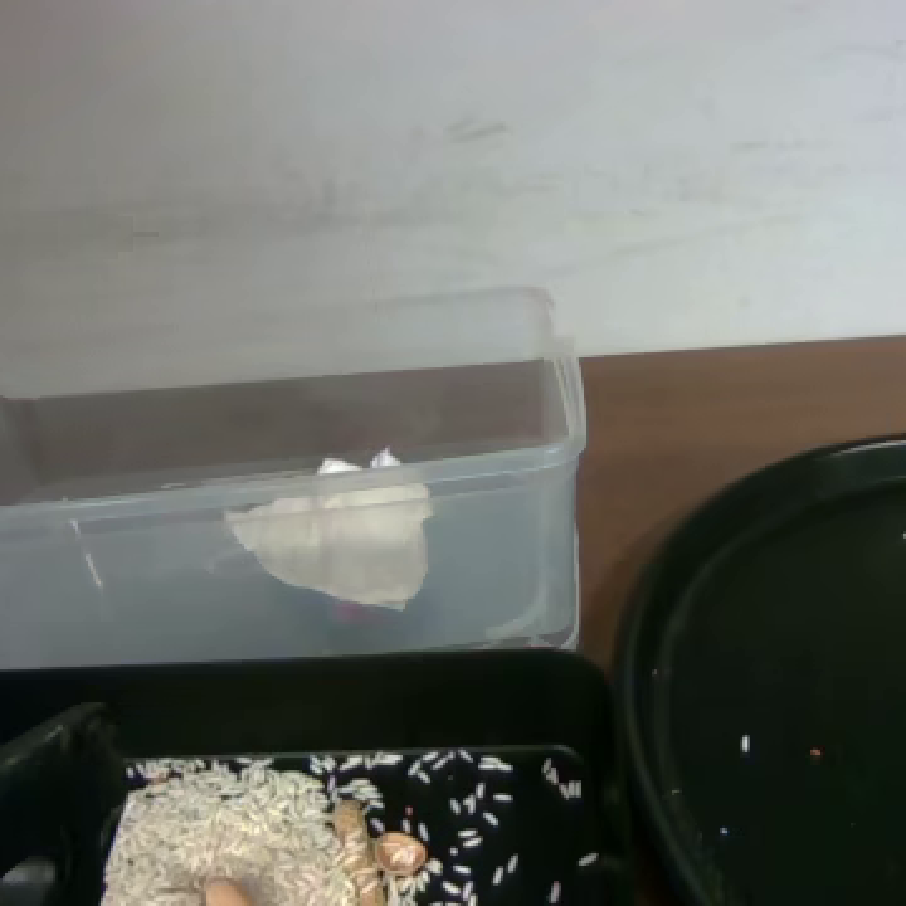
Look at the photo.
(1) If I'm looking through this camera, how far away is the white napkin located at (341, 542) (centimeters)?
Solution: 30.4 centimeters
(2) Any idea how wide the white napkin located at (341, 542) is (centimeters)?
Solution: 6.3 centimeters
